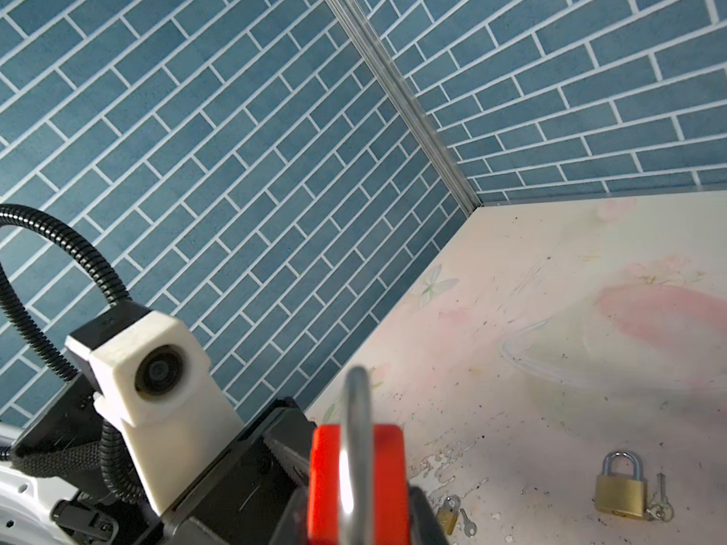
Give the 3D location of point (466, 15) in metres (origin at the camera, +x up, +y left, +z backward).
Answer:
(0.365, -0.156, -0.606)

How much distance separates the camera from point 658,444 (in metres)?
0.34

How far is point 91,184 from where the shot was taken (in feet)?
2.04

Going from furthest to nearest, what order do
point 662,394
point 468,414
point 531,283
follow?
point 531,283, point 468,414, point 662,394

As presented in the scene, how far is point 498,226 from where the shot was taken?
0.76m

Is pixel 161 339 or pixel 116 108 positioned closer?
pixel 161 339

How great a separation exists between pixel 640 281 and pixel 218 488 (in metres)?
0.50

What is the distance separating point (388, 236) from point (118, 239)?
517 millimetres

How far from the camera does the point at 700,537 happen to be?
27.9cm

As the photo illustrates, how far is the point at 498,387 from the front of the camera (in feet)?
1.61

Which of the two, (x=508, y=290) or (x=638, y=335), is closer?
(x=638, y=335)

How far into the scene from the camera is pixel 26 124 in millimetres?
581

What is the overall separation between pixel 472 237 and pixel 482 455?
1.460 feet

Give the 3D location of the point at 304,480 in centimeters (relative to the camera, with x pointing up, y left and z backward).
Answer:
(-8.8, 2.7, -17.1)

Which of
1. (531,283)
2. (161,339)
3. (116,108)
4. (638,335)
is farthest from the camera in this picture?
(116,108)

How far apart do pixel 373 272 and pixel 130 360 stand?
72.1cm

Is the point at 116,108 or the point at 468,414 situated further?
the point at 116,108

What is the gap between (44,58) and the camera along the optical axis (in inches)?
22.96

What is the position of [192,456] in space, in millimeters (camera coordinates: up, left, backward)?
(-79, 78, -172)

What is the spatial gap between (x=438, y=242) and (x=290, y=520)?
86.7 cm

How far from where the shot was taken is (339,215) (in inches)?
31.73

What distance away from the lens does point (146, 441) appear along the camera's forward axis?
0.15m

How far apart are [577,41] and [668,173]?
215 millimetres
